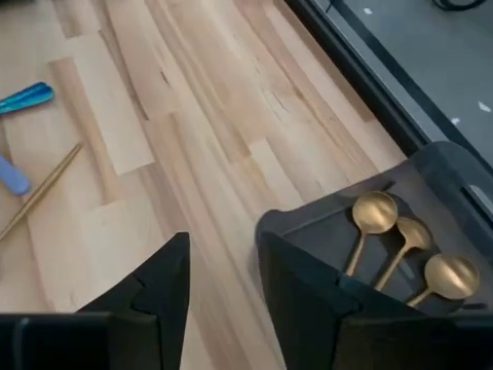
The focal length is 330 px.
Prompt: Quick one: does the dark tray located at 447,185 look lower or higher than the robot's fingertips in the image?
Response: Higher.

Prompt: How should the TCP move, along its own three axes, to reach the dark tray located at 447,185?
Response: Right 203 mm, down 44 mm, forward 172 mm.

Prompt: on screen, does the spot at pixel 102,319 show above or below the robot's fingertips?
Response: Below.

